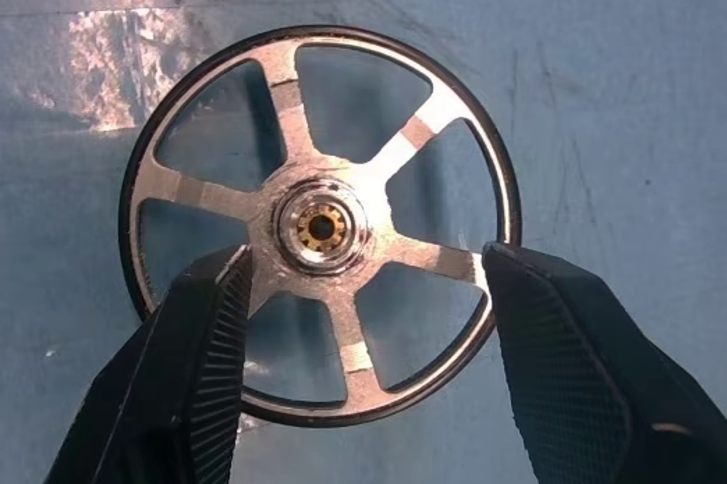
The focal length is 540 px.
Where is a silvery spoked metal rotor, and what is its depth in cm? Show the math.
Location: (323, 235)
Edge pixels: (177, 86), (473, 354)
Apparent size = sqrt((473 - 177)**2 + (354 - 86)**2) = 399 px
Physical size ~ 8.7 cm
Depth = focal length * physical size / apparent size = 540 * 8.7 / 399 = 11.8 cm
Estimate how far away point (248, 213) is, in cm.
11.3
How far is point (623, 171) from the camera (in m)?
0.176
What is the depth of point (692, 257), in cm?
18.9
